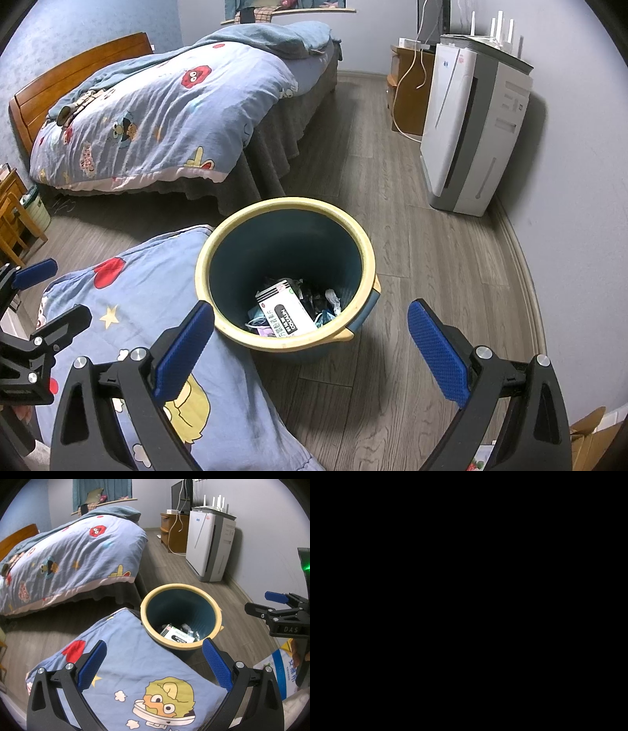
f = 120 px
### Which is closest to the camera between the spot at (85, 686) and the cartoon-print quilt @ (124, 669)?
spot at (85, 686)

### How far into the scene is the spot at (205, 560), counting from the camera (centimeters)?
79.2

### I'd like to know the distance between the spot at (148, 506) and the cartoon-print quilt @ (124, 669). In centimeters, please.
305.7

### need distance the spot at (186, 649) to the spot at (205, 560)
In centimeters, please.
74.9

